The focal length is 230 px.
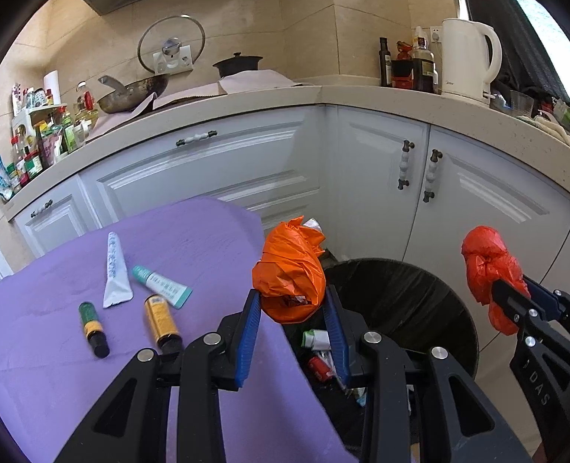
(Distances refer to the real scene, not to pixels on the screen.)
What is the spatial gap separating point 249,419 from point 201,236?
0.739 feet

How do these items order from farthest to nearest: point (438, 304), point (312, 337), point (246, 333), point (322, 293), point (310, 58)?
point (310, 58), point (312, 337), point (438, 304), point (322, 293), point (246, 333)

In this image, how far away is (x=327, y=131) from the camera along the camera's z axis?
2.292ft

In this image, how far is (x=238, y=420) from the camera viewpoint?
11.0cm

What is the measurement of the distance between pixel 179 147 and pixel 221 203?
32.3 centimetres

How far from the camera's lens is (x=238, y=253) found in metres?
0.25

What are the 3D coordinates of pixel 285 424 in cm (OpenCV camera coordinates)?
(-0.1, 12.2, 10.7)

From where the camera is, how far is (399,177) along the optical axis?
451mm

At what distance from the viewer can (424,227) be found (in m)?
0.46

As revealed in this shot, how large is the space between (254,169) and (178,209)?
14.88 inches

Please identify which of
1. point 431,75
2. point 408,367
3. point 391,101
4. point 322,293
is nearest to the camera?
point 408,367

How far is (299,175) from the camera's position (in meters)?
0.76

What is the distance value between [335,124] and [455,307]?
1.992 ft

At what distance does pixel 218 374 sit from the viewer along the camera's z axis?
0.200 feet

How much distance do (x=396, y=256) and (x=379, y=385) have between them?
60.9 cm

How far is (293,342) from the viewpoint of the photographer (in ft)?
0.99

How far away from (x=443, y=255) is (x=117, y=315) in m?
0.59

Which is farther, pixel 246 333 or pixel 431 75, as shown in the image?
pixel 431 75

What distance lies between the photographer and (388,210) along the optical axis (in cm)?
56.1

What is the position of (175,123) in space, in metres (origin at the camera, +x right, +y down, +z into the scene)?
(-0.290, -0.287, 0.505)

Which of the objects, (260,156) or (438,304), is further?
(260,156)

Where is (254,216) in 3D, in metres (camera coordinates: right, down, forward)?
(-0.057, -0.028, 0.427)

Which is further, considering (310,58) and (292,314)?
(310,58)
